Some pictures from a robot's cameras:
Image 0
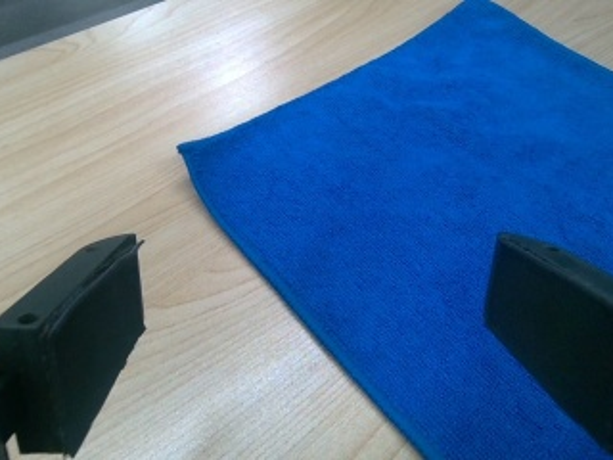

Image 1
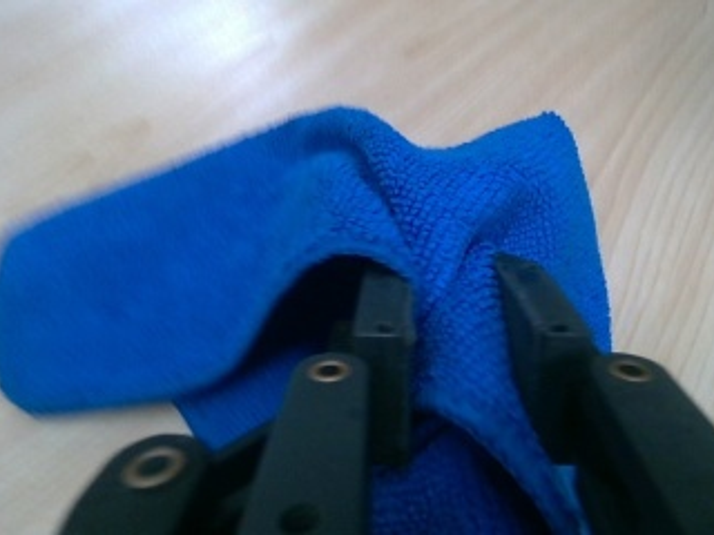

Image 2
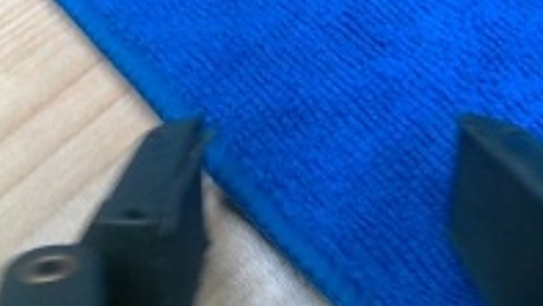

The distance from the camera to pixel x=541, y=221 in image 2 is 7.0cm.
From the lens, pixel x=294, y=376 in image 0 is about 17.6cm away.
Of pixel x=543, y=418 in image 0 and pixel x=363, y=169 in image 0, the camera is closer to pixel x=543, y=418 in image 0.
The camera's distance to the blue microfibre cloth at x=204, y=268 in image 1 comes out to 16.6cm.
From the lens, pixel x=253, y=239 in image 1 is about 16.8cm away.
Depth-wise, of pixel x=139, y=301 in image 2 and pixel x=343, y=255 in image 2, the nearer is pixel x=139, y=301 in image 2.
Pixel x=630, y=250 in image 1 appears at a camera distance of 17.3cm.
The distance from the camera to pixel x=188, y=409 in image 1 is 13.6cm.
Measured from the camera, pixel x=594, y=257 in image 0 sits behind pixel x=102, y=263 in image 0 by 14.6cm.
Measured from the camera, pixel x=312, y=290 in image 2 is 10.8cm away.
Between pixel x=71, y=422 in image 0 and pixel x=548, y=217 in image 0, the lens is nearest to pixel x=71, y=422 in image 0.
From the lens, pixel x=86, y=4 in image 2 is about 13.5cm away.
